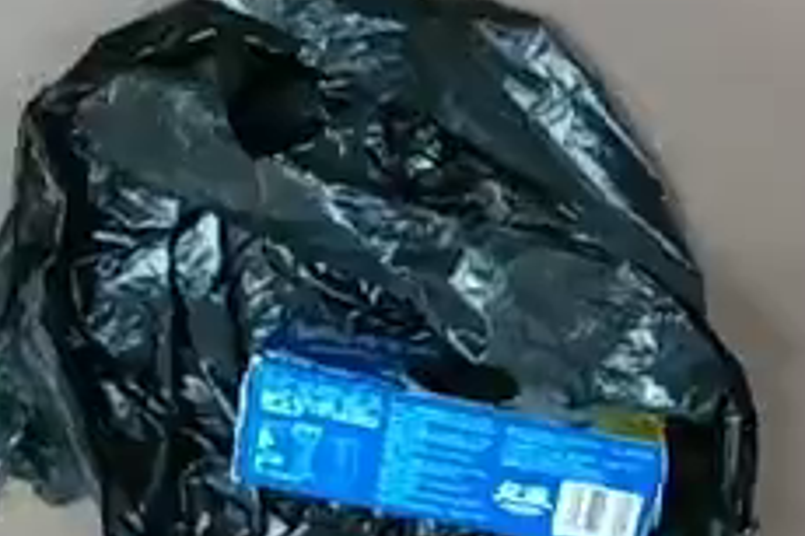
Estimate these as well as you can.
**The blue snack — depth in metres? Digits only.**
0.563

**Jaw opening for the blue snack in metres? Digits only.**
0.051

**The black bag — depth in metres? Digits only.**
0.516

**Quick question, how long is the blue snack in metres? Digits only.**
0.177

